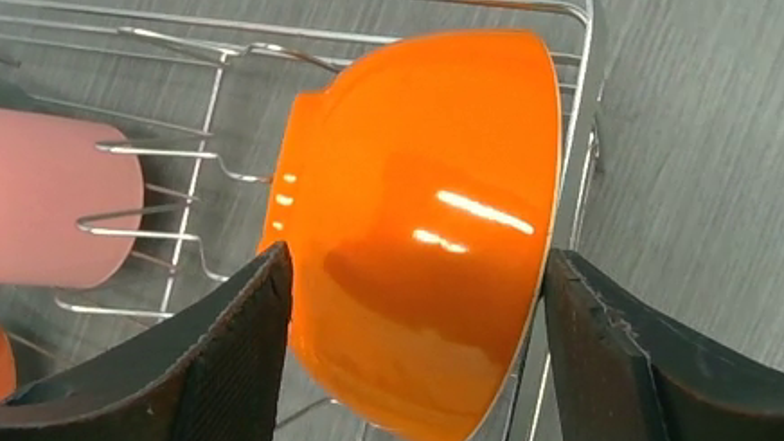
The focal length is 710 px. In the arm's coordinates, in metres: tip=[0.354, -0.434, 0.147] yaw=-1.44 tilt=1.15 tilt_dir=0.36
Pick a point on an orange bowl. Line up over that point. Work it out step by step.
Orange bowl: at (423, 254)
Spot straight below the gripper: (424, 263)
Offset right in the picture ≈ 0.002 m
Offset up in the picture ≈ 0.001 m
Picture right, in the arm's axes = (cos(yaw), sin(yaw)) = (cos(-1.44), sin(-1.44)) = (0.130, -0.991)
Picture up, in the arm's axes = (-sin(yaw), cos(yaw)) = (0.991, 0.130)
Move = offset right × picture right + offset up × picture up = 0.002 × (0.130, -0.991) + 0.001 × (0.991, 0.130) = (0.001, -0.002) m
Goal = tip + move = (0.354, -0.434) + (0.001, -0.002) = (0.355, -0.436) m
Distance to move = √(0.001² + (-0.002)²) = 0.002 m
Lined up to begin with (within 0.02 m)? 0.002 < 0.02, so yes
